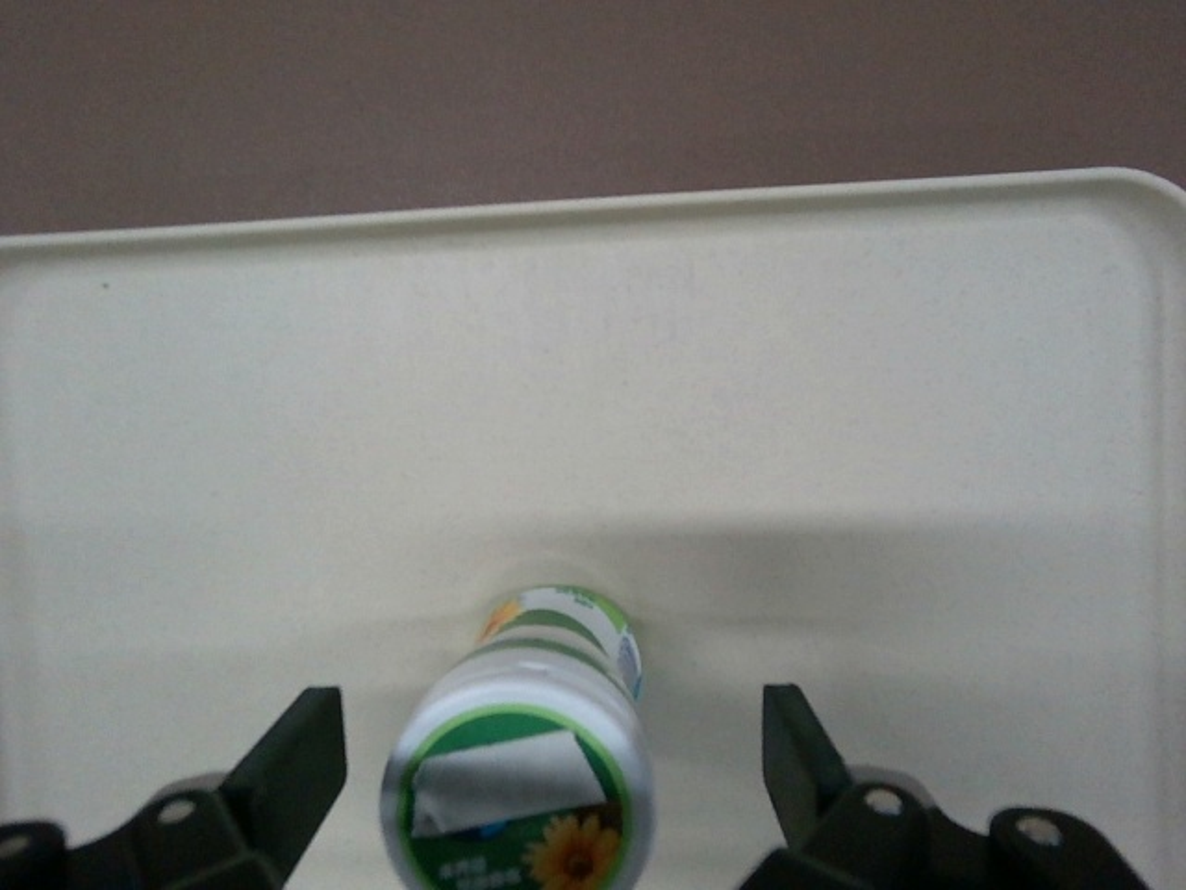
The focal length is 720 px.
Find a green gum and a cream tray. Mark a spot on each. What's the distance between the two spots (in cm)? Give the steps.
Green gum: pixel (521, 775), depth ~ 12.8 cm
Cream tray: pixel (742, 371), depth ~ 21.6 cm
Gap in the image plane ~ 10.0 cm
Depth gap = 21.6 - 12.8 = 8.8 cm
Straight-line distance = sqrt(gap in the image plane**2 + depth gap**2) = sqrt(10.0**2 + 8.8**2) = 13.3 cm
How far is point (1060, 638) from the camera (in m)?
0.22
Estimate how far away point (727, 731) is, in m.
0.22
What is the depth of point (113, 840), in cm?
9.3
